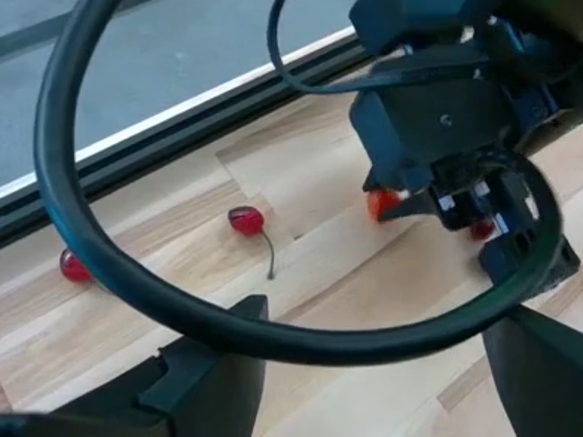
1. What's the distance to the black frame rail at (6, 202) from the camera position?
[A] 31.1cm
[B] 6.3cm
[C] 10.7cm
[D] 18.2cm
A
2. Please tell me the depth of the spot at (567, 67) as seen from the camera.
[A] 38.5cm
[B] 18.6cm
B
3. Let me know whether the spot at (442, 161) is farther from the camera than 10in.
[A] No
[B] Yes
A
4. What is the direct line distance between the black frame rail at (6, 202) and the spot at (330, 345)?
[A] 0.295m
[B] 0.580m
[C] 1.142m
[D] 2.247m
A
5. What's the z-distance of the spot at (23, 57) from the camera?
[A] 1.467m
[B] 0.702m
A
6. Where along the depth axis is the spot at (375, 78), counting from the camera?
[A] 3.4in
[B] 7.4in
B
